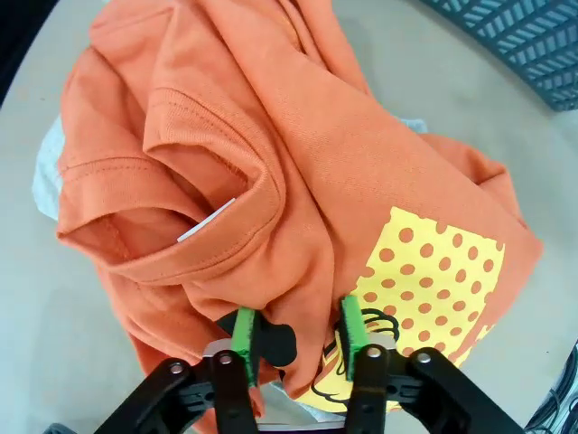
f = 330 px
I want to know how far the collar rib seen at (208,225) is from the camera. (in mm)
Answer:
108
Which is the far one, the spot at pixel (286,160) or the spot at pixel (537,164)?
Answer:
spot at pixel (537,164)
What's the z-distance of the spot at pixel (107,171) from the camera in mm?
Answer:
104
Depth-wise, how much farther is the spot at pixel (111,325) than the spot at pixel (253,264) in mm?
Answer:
74
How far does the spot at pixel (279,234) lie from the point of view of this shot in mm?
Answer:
127
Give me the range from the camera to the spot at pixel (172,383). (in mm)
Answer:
87
